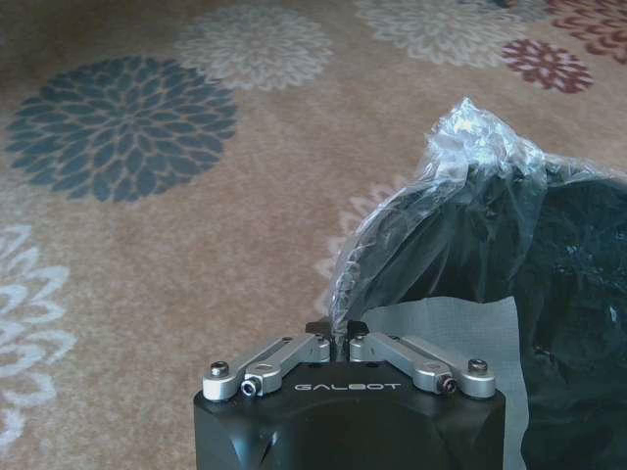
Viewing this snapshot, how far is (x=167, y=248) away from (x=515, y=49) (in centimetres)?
93.5

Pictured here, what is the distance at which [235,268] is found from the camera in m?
0.539

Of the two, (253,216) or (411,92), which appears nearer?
(253,216)

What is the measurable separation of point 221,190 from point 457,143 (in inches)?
17.82

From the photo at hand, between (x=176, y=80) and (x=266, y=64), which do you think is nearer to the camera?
(x=176, y=80)

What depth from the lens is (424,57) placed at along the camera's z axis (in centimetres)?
87.8

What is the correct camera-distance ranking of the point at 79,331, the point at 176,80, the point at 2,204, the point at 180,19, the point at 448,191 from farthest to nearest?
the point at 180,19 > the point at 176,80 > the point at 2,204 > the point at 79,331 > the point at 448,191

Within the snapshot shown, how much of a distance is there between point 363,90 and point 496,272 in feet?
2.125

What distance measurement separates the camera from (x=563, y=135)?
0.772 metres

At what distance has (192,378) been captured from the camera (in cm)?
45.5

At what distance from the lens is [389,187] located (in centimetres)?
65.0

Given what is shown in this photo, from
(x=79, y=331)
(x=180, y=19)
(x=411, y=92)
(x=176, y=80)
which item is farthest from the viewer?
(x=180, y=19)

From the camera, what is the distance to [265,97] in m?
0.744

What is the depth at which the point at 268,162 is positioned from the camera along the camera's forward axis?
25.74 inches

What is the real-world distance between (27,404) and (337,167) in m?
0.526

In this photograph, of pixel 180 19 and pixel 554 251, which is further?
pixel 180 19

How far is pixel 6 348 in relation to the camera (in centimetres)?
45.2

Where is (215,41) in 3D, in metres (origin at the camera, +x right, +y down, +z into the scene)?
(-0.217, -0.433, 0.831)

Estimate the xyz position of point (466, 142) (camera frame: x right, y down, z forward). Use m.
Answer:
(0.086, -0.056, 0.219)

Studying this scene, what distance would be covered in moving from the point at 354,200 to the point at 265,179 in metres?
0.147

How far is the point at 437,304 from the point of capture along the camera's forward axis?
0.751 ft

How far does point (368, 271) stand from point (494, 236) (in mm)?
84

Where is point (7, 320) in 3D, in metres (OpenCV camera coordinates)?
(-0.377, 0.098, 0.469)
